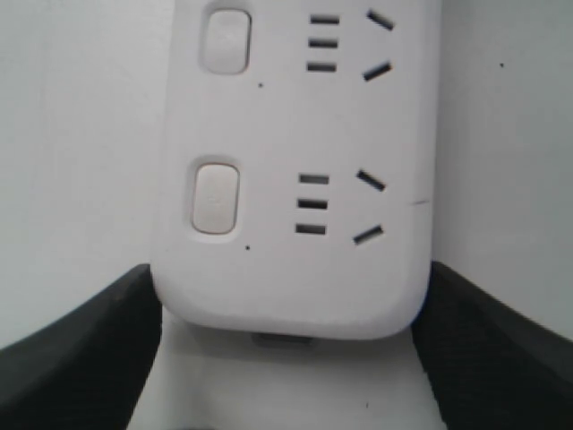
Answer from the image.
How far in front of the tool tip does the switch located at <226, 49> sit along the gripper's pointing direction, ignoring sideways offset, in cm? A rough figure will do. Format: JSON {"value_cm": 2}
